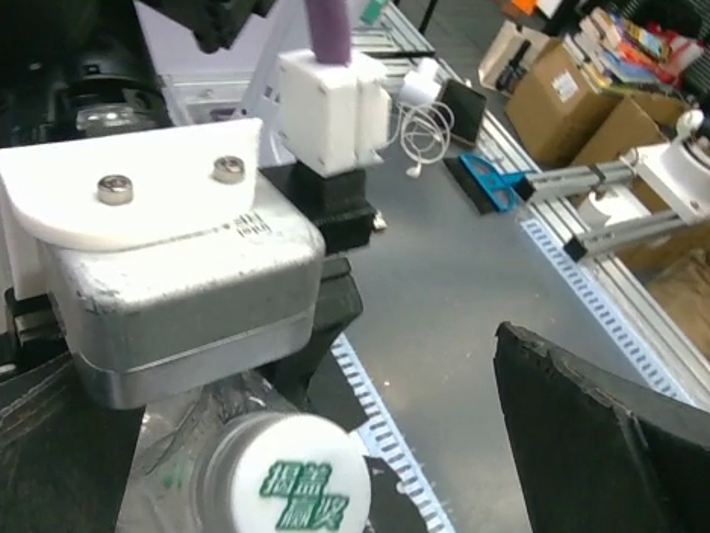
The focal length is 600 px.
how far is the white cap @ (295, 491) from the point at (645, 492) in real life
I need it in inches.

Approx. 2.3 in.

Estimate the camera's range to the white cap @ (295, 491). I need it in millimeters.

Approx. 110 mm.

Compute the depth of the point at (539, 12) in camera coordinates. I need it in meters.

Approx. 3.327 m.

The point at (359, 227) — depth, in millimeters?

Approx. 114 mm.

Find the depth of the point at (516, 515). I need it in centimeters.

Approx. 53.8 cm.

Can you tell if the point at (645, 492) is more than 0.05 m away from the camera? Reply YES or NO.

YES.

